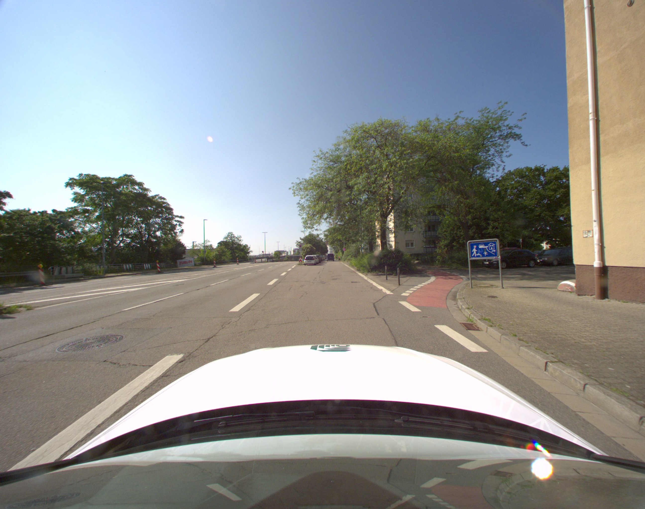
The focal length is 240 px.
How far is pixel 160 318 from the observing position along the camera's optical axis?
18.9 ft

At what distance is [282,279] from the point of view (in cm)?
1495

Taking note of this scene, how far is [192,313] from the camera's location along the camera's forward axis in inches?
245

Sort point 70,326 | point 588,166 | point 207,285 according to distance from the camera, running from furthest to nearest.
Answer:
point 207,285 → point 588,166 → point 70,326

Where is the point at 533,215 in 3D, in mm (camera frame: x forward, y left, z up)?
(20681, -17718, 3173)

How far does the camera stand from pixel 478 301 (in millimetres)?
6910

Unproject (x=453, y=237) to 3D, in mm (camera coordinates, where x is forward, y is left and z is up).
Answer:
(34534, -18074, 2217)

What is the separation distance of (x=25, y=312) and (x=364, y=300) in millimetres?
9529

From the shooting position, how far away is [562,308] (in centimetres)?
550

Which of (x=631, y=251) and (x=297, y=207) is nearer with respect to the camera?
(x=631, y=251)

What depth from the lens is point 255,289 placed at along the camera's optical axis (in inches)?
417

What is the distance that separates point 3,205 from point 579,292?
105 feet

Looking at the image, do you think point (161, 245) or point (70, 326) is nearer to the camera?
point (70, 326)

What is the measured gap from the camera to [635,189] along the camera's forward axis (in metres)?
5.49

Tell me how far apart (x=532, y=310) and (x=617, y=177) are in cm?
393

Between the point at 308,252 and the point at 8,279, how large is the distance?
41175 millimetres

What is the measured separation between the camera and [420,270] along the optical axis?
19430 millimetres

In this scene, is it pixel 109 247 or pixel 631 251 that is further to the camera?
pixel 109 247

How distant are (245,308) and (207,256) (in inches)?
2147

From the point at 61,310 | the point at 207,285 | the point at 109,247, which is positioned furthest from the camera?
the point at 109,247

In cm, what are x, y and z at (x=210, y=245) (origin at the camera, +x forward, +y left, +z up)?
(7607, 3659, 242)

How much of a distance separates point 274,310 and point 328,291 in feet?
10.8

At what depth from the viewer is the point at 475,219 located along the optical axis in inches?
1295
